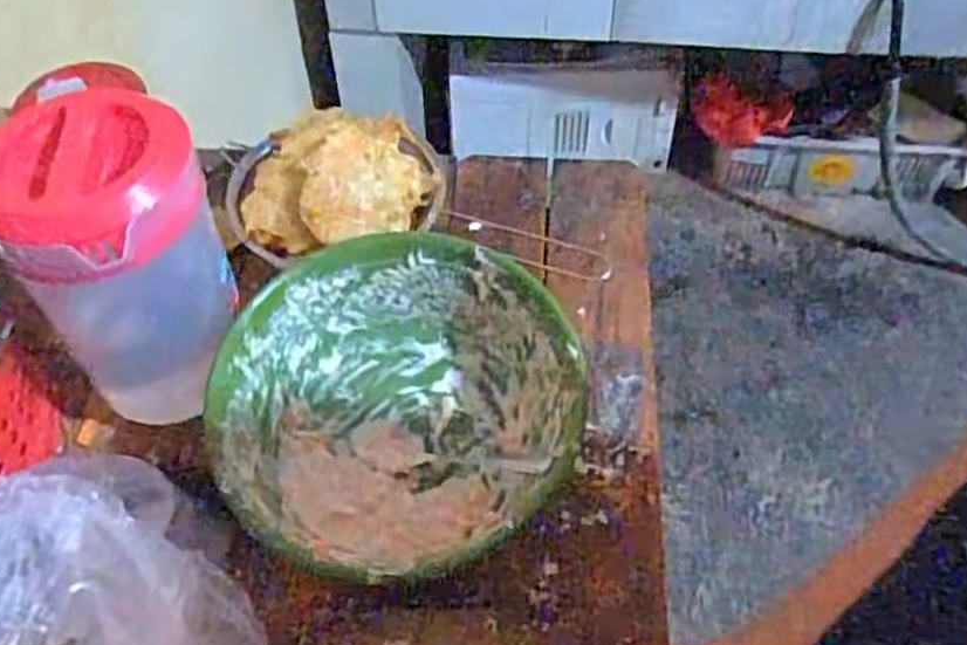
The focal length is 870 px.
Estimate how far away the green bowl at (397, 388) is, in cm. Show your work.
Opposite edges: (203, 407), (587, 407)
Actual span ≈ 26.4 cm
Span in the image = 587 - 203 = 384 px
Distance = focal length × actual span / span in the image = 870 × 26.4 / 384 = 59.8 cm
